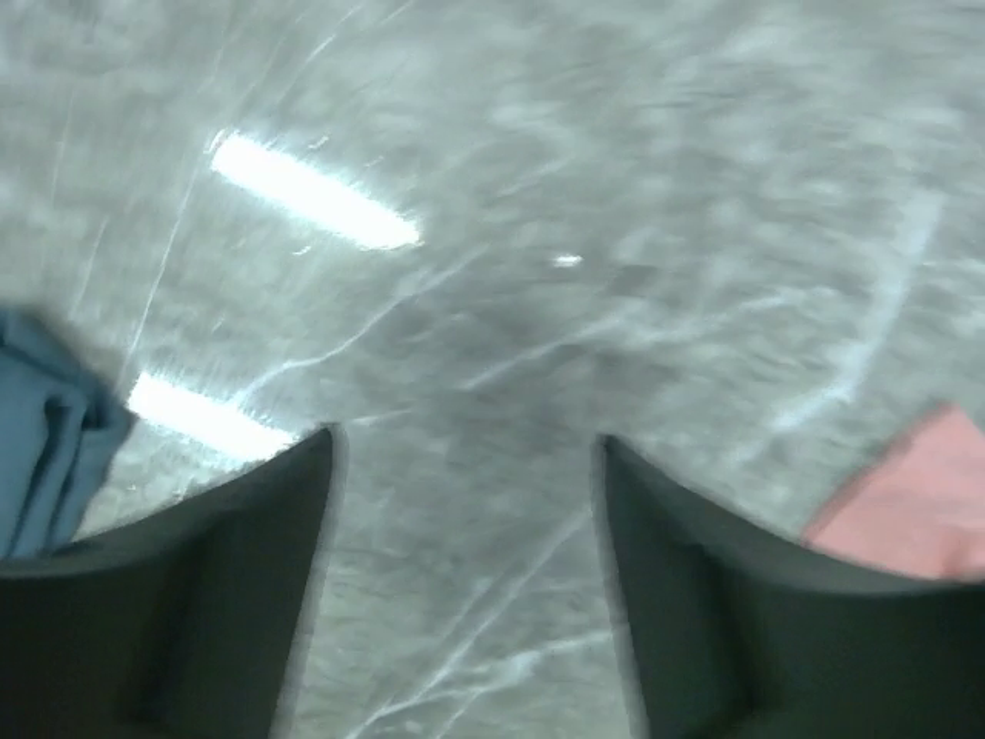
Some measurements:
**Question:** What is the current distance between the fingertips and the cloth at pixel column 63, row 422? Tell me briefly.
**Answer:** I'd put it at 14.6 cm.

